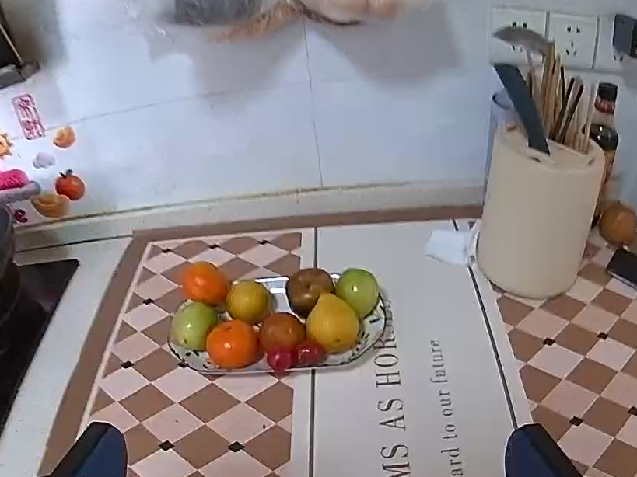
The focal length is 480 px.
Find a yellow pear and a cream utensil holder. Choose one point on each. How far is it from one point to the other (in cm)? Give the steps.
Yellow pear: at (332, 323), depth ≈ 54.4 cm
Cream utensil holder: at (540, 200), depth ≈ 52.0 cm
Difference in the image plane ≈ 28.7 cm
Depth difference = 54.4 - 52.0 = 2.4 cm
Straight-line distance = sqrt(difference in the image plane^2 + depth difference^2) = sqrt(28.7^2 + 2.4^2) = 28.8 cm
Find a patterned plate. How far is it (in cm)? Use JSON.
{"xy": [371, 327], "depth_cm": 58.9}
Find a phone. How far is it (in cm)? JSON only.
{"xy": [630, 267], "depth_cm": 62.8}
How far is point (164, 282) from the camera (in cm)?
72.3
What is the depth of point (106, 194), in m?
0.782
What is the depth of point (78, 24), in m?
0.564
